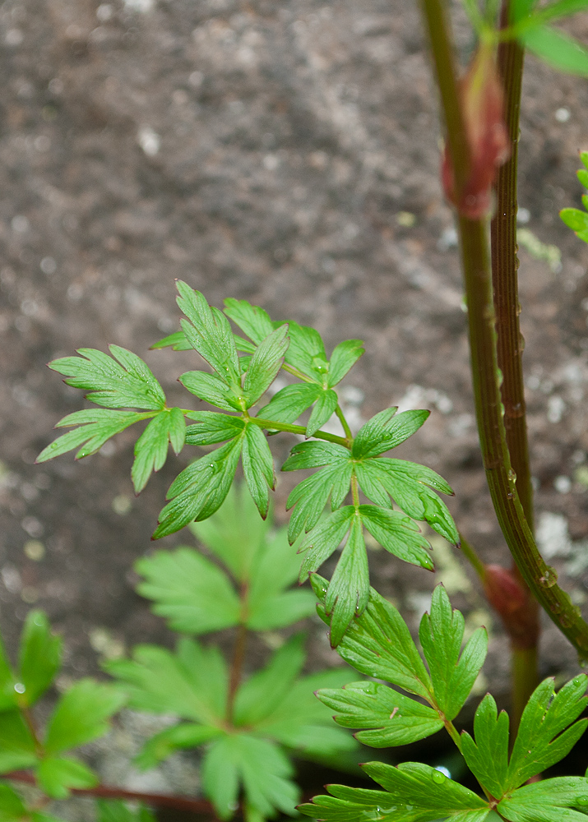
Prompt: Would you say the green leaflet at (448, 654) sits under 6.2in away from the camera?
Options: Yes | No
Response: No

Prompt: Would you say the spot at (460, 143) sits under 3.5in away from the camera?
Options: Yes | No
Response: No

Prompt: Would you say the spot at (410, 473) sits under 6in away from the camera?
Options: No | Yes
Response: No

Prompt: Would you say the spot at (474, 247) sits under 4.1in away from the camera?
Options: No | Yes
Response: No

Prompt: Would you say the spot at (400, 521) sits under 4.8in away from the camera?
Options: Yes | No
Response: No

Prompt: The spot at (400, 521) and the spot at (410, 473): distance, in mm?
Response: 11mm

